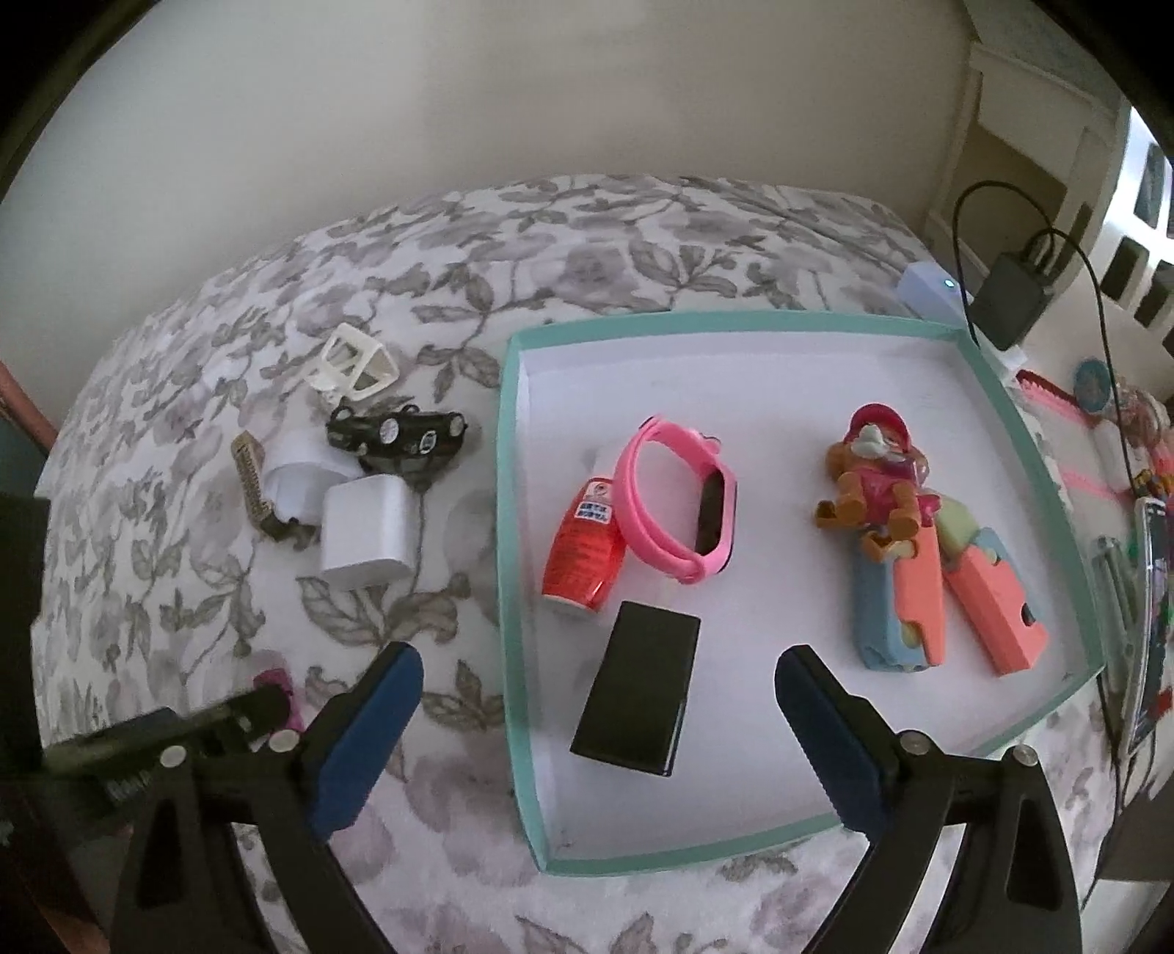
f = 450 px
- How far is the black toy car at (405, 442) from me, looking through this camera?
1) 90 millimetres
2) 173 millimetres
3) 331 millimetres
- 2) 173 millimetres
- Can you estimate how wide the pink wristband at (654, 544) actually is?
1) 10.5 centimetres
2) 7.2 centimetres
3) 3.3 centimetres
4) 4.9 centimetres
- 4) 4.9 centimetres
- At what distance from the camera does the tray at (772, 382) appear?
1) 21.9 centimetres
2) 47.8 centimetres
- 1) 21.9 centimetres
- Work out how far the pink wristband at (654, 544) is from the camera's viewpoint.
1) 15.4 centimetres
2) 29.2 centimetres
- 1) 15.4 centimetres
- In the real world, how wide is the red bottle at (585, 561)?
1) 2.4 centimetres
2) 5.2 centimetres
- 1) 2.4 centimetres
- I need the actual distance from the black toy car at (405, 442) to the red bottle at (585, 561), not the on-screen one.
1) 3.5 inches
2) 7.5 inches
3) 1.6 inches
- 1) 3.5 inches
